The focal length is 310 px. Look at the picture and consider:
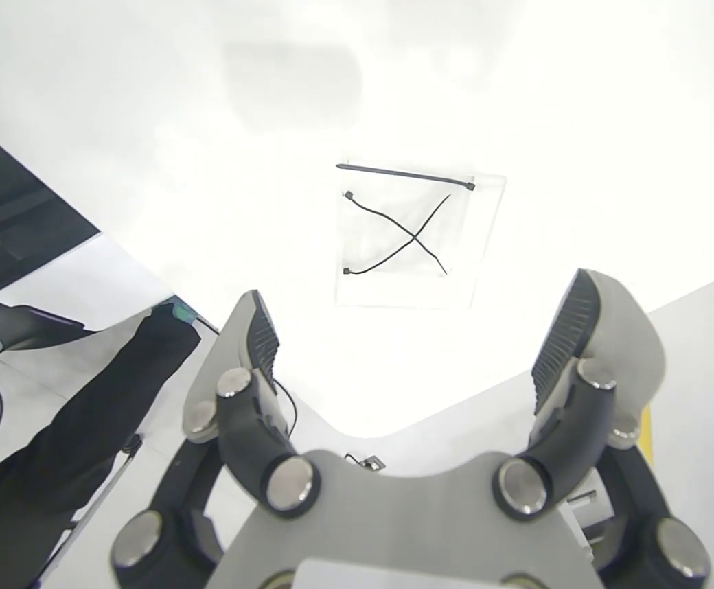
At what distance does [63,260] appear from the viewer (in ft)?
1.862

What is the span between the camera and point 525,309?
251 millimetres

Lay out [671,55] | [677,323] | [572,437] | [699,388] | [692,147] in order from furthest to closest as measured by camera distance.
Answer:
[699,388] → [677,323] → [692,147] → [671,55] → [572,437]

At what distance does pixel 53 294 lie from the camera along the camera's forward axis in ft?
1.995

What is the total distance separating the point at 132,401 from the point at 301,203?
0.766m

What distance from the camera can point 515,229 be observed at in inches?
8.25

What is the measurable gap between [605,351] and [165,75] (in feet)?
0.753

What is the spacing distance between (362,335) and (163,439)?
1.439 meters

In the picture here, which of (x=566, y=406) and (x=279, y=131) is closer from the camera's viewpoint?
(x=566, y=406)

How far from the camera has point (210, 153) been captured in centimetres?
19.1

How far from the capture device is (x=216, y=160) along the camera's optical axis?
0.194m

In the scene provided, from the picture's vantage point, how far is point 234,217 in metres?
0.213

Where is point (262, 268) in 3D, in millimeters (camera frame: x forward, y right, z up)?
(233, -65, 20)

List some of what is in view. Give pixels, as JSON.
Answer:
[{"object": "clear tray", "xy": [384, 290]}]

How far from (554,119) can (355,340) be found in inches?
8.66

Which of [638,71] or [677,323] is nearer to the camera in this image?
[638,71]

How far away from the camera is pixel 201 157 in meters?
0.193

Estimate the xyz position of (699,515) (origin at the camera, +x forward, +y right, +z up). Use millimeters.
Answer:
(1981, 2527, -1636)
